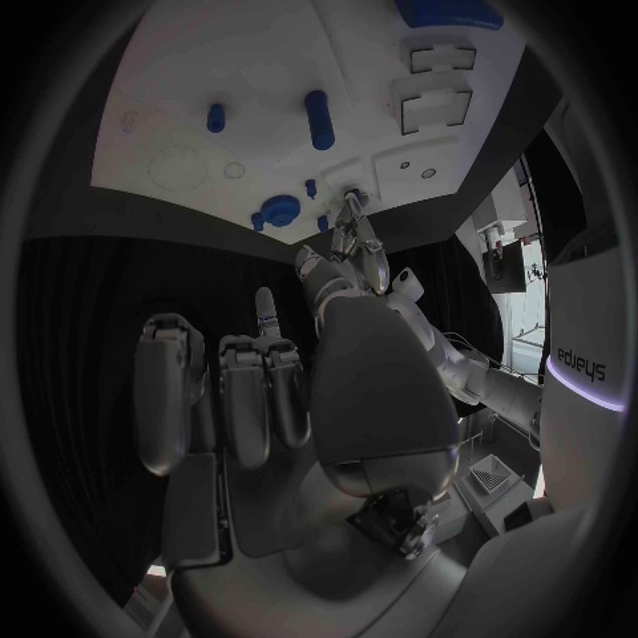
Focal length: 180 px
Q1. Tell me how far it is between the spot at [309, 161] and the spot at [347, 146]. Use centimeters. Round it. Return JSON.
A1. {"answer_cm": 5}

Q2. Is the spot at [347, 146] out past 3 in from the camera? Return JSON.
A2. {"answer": true}

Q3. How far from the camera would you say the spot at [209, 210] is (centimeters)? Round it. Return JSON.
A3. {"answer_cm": 21}

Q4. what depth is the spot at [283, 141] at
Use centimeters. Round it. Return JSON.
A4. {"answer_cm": 13}

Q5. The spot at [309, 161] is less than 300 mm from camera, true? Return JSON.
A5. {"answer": true}

